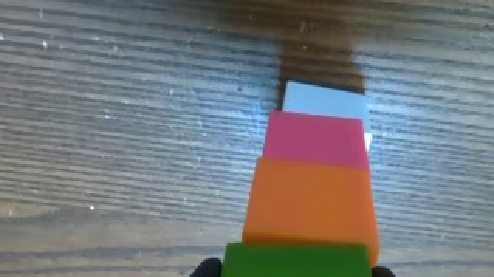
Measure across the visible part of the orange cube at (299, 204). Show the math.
Real size ≈ 2.5 cm
Endpoints: (251, 196), (376, 219)
Size in the image = sqrt((376 - 251)^2 + (219 - 196)^2) = 127 px
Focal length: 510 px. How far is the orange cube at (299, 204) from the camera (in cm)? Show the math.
Depth = focal length * real size / size in the image = 510 * 2.5 / 127 = 10.0 cm
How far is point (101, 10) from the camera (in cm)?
15.3
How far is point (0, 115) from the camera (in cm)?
17.3
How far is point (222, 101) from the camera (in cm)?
16.7
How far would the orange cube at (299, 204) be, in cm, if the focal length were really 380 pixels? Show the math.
Depth = focal length * real size / size in the image = 380 * 2.5 / 127 = 7.5 cm
